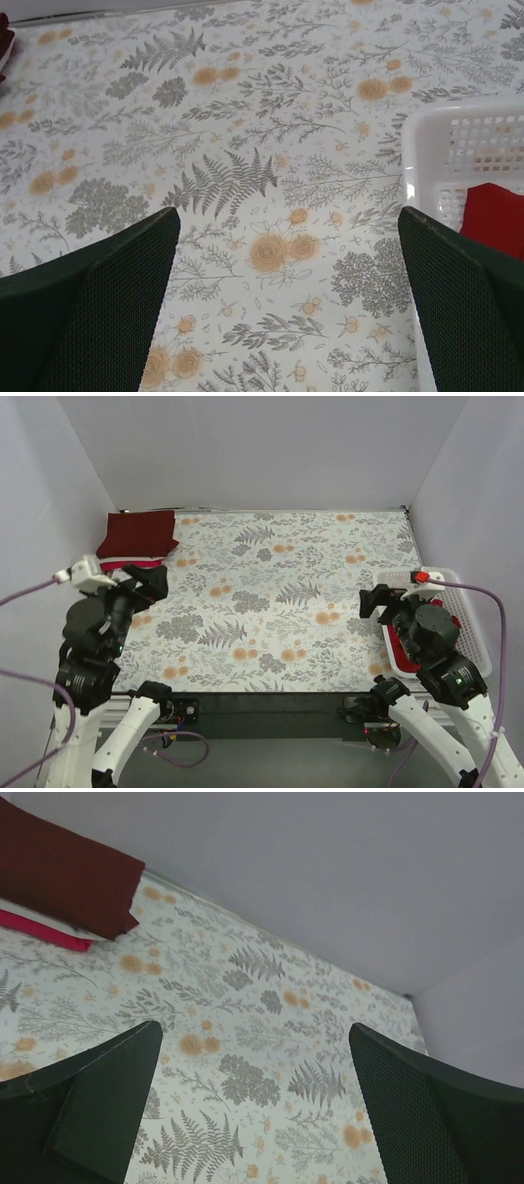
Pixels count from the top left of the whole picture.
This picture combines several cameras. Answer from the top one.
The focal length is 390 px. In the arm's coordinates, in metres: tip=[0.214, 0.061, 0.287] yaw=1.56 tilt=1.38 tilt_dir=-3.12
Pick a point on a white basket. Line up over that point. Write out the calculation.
White basket: pixel (497, 128)
Spot straight below the gripper: (341, 318)
Gap right in the image: about 0.171 m
Gap up in the image: about 0.165 m
Image right, in the arm's axes = (cos(yaw), sin(yaw)) = (cos(1.56), sin(1.56)) = (0.011, 1.000)
Image up, in the arm's axes = (-sin(yaw), cos(yaw)) = (-1.000, 0.011)
Move = gap right * image right + gap up * image up = 0.171 * (0.011, 1.000) + 0.165 * (-1.000, 0.011) = (-0.163, 0.173) m
Target = tip + move = (0.214, 0.061) + (-0.163, 0.173) = (0.051, 0.234) m
Distance to move = sqrt((-0.163)^2 + 0.173^2) = 0.238 m
Already lined up (within 0.02 m)? 0.238 >= 0.02, so no
